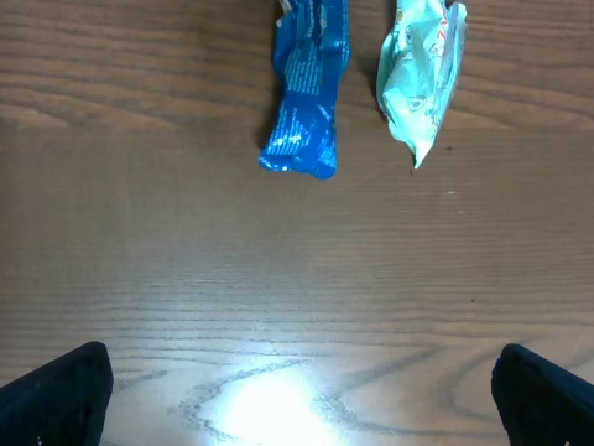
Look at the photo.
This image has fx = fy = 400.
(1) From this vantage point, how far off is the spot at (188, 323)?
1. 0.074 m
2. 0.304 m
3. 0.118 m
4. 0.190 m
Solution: 2
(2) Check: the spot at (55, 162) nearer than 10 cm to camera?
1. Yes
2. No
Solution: 2
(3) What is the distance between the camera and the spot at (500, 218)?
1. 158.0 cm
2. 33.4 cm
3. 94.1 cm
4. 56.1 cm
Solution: 2
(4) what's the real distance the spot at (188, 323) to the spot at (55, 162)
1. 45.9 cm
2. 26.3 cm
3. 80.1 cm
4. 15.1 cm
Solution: 4
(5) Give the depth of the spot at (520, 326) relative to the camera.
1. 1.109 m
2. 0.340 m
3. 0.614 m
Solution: 2
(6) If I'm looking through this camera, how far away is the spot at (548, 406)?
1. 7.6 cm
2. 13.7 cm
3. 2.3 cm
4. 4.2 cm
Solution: 1
